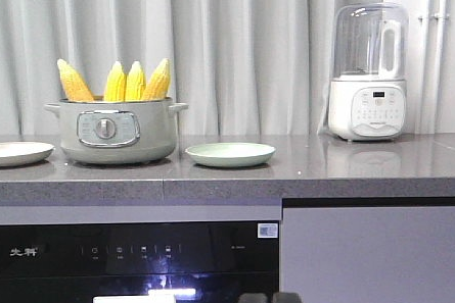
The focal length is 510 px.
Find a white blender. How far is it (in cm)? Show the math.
Location: (367, 108)
Endpoints: (366, 140), (369, 4)
Size in pixels = √((369 - 366)² + (140 - 4)²) = 136 px
True size ≈ 36.2 cm
Distance = focal length × true size / size in pixels = 510 × 36.2 / 136 = 135.8 cm
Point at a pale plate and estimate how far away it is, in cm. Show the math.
Location: (240, 156)
Endpoints: (189, 155), (271, 155)
Size in pixels = 271 - 189 = 82 px
True size ≈ 17.2 cm
Distance = focal length × true size / size in pixels = 510 × 17.2 / 82 = 107.0 cm
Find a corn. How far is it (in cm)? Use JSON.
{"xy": [77, 90], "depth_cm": 110.1}
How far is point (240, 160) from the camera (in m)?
1.037
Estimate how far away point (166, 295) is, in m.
1.038
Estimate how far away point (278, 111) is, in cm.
157.8
